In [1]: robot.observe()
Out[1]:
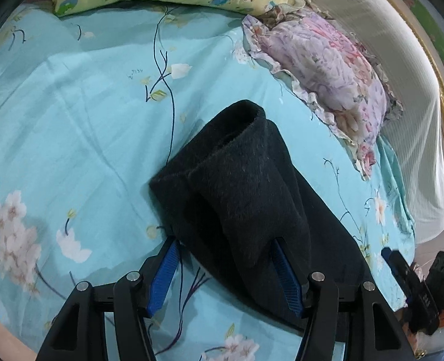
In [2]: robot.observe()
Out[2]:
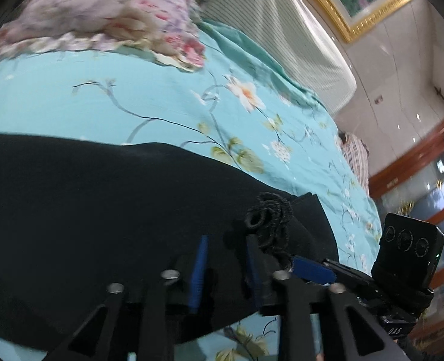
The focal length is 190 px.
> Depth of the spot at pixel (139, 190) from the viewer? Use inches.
5.3 in
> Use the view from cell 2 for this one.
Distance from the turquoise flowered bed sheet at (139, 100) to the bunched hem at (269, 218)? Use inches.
7.7 in
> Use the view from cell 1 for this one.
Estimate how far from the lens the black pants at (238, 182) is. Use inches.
4.0 in
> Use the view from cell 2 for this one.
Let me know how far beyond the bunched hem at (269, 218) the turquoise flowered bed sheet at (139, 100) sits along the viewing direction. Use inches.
1.7 in
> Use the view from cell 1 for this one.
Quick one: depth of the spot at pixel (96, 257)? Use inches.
3.6 in
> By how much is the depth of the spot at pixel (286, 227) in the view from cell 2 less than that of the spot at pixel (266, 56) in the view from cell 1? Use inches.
4.7 in
